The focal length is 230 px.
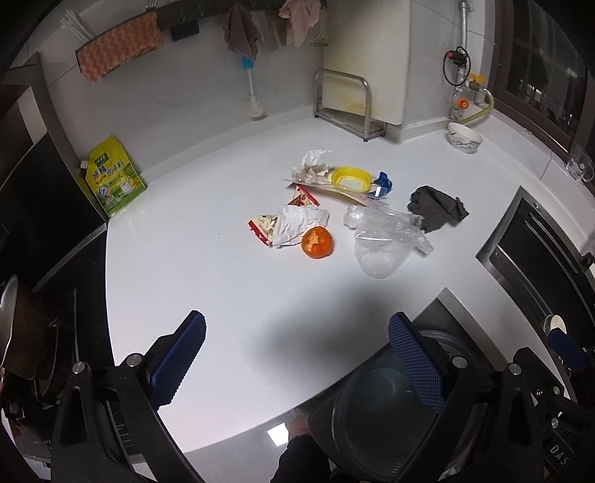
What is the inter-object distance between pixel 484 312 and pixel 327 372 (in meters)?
0.247

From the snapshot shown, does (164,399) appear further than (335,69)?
No

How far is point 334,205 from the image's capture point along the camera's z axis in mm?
381

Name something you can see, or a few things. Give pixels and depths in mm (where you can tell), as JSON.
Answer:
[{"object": "clear bag", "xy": [391, 222]}, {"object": "yellow-green pouch", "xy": [111, 178], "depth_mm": 393}, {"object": "metal rack", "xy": [368, 111], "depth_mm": 446}, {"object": "orange peel", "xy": [316, 242], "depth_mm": 305}, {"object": "blue scrap", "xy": [383, 182], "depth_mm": 394}, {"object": "yellow lid", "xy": [351, 179], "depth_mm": 420}]

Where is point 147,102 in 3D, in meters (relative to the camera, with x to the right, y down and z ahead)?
(-0.344, -0.337, 0.355)

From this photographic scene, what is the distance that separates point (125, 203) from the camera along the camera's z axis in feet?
1.448

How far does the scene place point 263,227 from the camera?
320 mm

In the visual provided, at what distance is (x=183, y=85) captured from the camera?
1.230ft

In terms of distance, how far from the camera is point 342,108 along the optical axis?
51.8 cm

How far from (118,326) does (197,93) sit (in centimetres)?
51.8

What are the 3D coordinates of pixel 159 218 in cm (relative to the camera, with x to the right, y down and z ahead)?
(-28.2, -6.3, 40.0)

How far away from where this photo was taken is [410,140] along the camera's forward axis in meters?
0.522

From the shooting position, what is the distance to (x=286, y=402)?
21.0 cm

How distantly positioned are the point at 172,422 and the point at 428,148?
77.3 cm

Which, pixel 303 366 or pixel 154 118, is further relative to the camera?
pixel 154 118

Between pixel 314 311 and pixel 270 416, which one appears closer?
pixel 270 416

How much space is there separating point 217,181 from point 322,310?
1.143 feet

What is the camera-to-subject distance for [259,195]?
410mm
